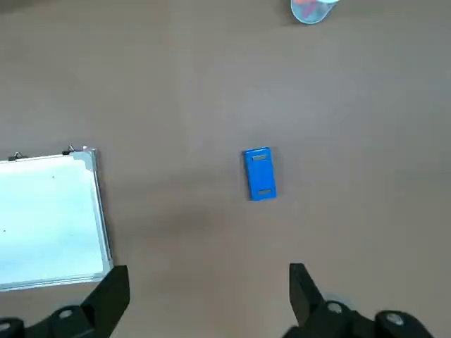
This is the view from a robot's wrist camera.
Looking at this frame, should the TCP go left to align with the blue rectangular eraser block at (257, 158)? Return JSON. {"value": false}
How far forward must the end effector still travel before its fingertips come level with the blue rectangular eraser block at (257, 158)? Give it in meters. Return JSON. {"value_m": 0.415}
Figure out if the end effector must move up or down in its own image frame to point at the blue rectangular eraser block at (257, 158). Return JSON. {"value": "up"}
